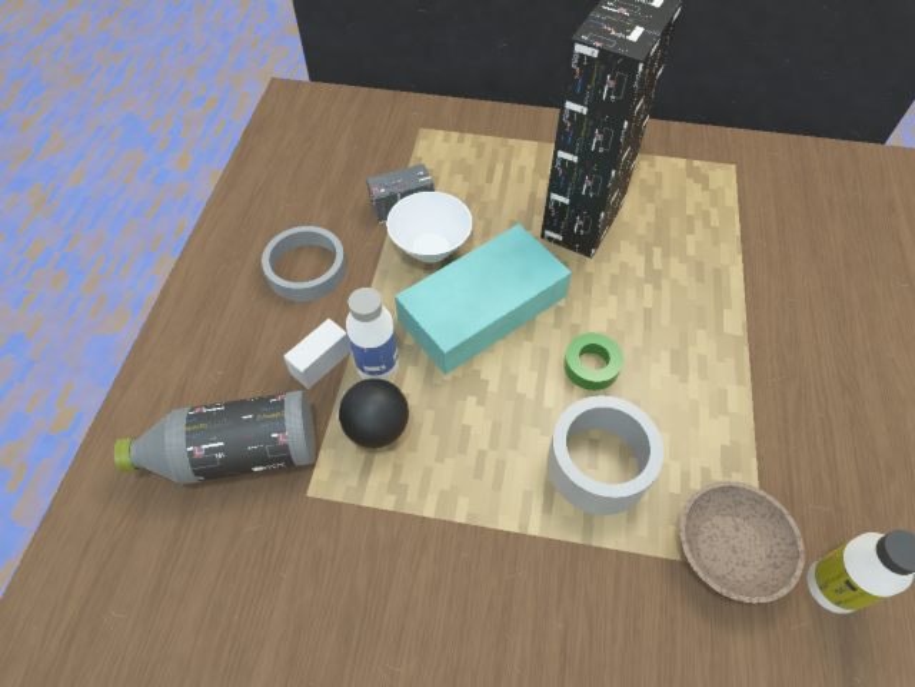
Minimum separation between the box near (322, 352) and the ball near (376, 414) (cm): 5.1
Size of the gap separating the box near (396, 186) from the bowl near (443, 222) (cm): 1.3
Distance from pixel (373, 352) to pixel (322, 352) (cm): 6.0
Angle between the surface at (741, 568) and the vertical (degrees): 90
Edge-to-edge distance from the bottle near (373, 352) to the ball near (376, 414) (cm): 1.9
